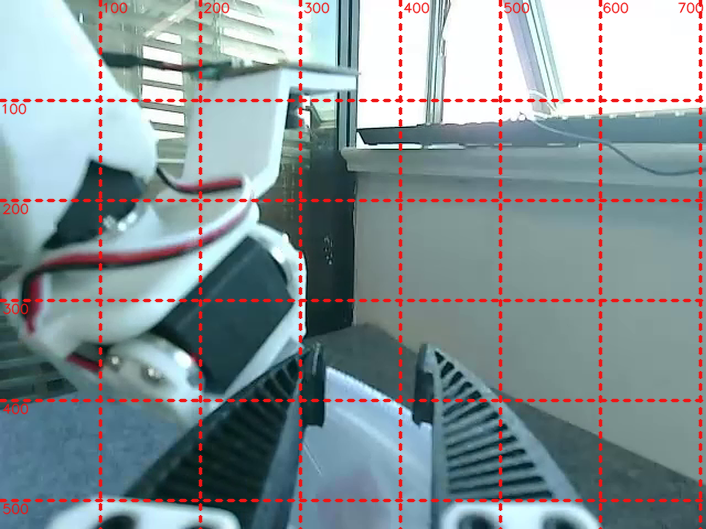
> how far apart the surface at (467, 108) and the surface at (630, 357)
About 558mm.
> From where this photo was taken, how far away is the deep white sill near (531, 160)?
That's 464mm.
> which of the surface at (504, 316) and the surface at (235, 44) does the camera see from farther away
The farther one is the surface at (235, 44).
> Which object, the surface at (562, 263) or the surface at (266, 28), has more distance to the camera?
Farther: the surface at (266, 28)
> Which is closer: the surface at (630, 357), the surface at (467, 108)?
The surface at (630, 357) is in front.
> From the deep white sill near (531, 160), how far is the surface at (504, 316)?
Around 177mm.
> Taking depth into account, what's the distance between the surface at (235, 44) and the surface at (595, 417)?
Roughly 601mm in a straight line.
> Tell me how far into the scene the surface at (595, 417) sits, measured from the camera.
Approximately 480mm.
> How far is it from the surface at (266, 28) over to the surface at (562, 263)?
Best guess: 483mm.
